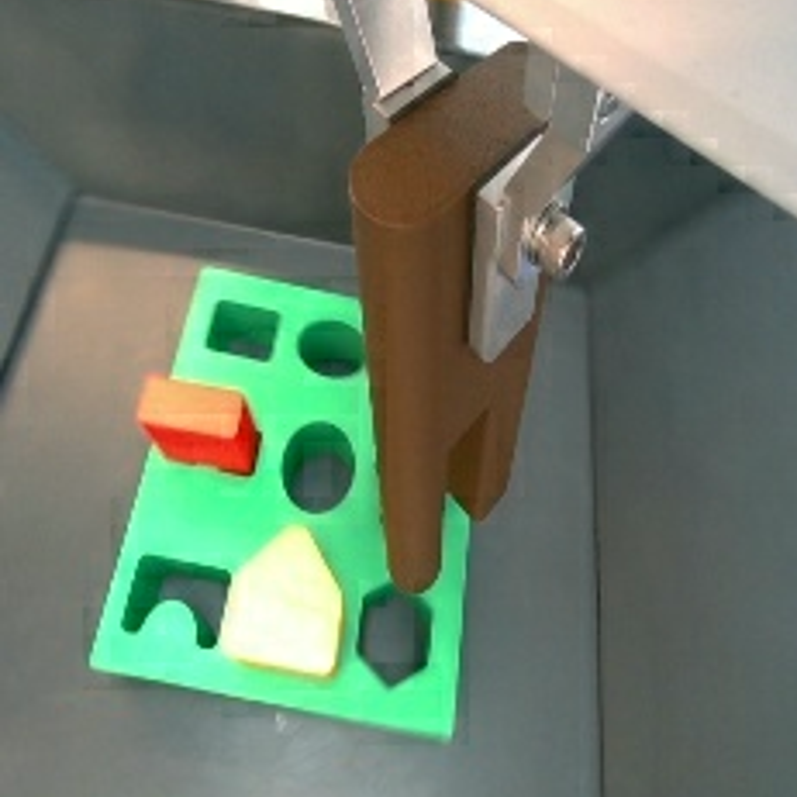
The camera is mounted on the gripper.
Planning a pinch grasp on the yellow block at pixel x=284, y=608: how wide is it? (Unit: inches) 2.4 inches
